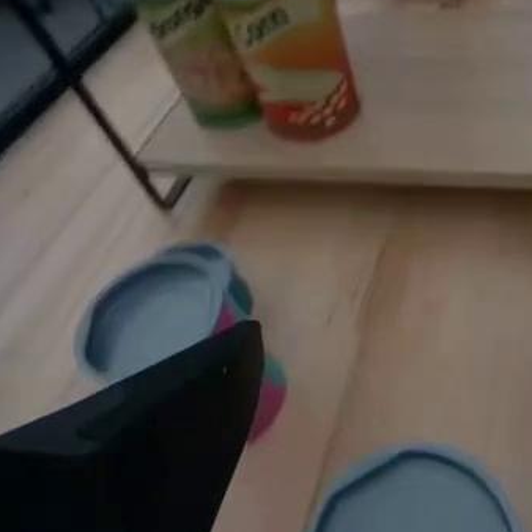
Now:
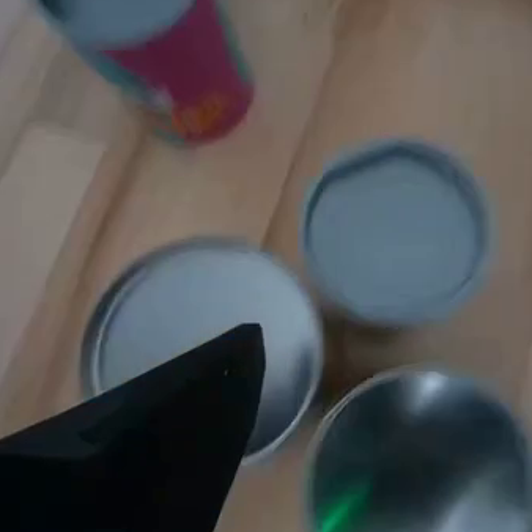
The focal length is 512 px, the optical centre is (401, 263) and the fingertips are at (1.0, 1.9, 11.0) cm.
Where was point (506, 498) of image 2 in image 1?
out of view
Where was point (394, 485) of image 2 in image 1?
out of view
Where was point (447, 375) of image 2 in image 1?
out of view
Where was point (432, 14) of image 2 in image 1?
[448, 293]
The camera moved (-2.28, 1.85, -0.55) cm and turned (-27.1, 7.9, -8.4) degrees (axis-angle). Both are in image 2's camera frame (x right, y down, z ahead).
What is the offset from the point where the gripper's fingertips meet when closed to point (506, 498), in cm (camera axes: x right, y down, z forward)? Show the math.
In image 1: out of view, so can't triangulate
Depth ≈ 14.1 cm
Right of the camera = (x − centre x) × depth / focal length = (506 − 401) × 14.1 / 512 = 2.9 cm
Down from the camera = (y − centre y) × depth / focal length = (498 − 263) × 14.1 / 512 = 6.5 cm
From the fingertips = (right, down, depth) − fingertips = (2.9, 6.5, 14.1) − (1.0, 1.9, 11.0) = (1.9, 4.6, 3.1) cm
Between the fingers? no
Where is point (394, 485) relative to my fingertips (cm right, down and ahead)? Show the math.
In image 1: out of view, so can't triangulate
Depth ≈ 14.2 cm
Right of the camera = (x − centre x) × depth / focal length = (394 − 401) × 14.2 / 512 = -0.2 cm
Down from the camera = (y − centre y) × depth / focal length = (485 − 263) × 14.2 / 512 = 6.2 cm
From the fingertips = (right, down, depth) − fingertips = (-0.2, 6.2, 14.2) − (1.0, 1.9, 11.0) = (-1.2, 4.3, 3.2) cm
Between the fingers? no
